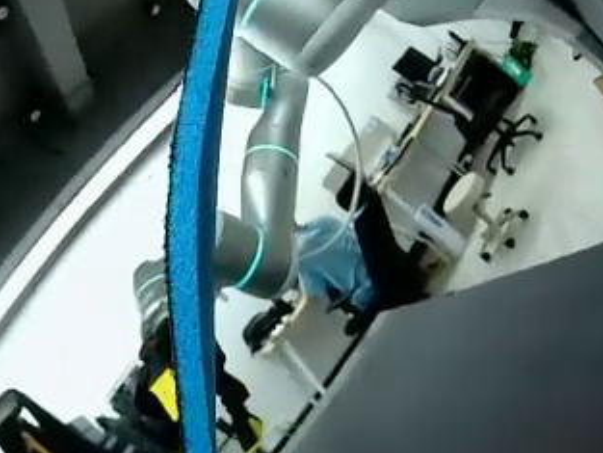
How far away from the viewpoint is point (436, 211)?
3.956 metres

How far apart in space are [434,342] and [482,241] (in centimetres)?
208.6

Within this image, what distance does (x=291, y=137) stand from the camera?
77.6cm

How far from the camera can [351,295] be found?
2.389 m

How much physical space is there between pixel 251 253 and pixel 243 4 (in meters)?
0.343

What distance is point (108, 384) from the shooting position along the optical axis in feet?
8.704

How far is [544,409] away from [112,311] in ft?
10.188

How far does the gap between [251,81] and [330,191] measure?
2.935 m

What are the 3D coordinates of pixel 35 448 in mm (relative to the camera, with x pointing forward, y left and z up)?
(1761, 1542, -1281)

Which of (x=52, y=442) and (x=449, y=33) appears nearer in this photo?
(x=52, y=442)

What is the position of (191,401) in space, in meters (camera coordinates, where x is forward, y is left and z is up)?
(0.070, 0.020, -0.033)

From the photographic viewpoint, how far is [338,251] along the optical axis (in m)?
2.507

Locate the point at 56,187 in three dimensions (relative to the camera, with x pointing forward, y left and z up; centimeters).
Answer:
(278.4, 187.5, 37.8)

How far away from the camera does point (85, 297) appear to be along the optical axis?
2867 millimetres

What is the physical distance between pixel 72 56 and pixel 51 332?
215.7 centimetres

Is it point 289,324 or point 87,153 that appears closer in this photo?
point 289,324

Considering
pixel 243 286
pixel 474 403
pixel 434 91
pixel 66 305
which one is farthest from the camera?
pixel 434 91

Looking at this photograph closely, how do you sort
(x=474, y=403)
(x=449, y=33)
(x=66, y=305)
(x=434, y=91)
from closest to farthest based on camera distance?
(x=474, y=403), (x=66, y=305), (x=434, y=91), (x=449, y=33)

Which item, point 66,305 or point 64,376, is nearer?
point 64,376

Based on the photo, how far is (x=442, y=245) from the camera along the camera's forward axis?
3050 millimetres

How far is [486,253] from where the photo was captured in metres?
2.429

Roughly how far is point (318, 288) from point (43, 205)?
2171mm

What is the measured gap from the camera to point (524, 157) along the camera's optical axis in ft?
9.524
